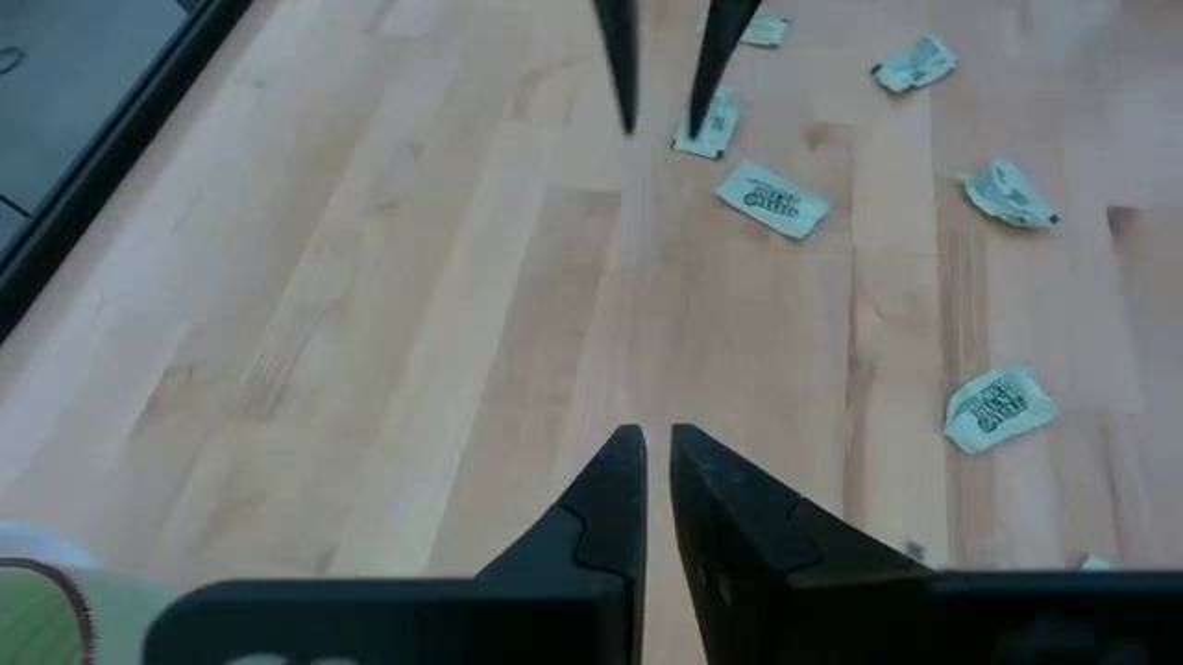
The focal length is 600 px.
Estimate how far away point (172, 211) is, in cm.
39.7
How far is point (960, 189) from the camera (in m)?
0.358
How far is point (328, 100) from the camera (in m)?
0.435
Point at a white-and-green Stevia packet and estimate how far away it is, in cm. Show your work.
Position in the image: (1000, 405)
Endpoints: (980, 375), (1008, 439)
Span in pixels = √((1008 - 980)² + (439 - 375)²) = 70 px
Actual span ≈ 3.4 cm
Distance from the camera = focal length × actual span / span in pixels = 600 × 3.4 / 70 = 29.1 cm
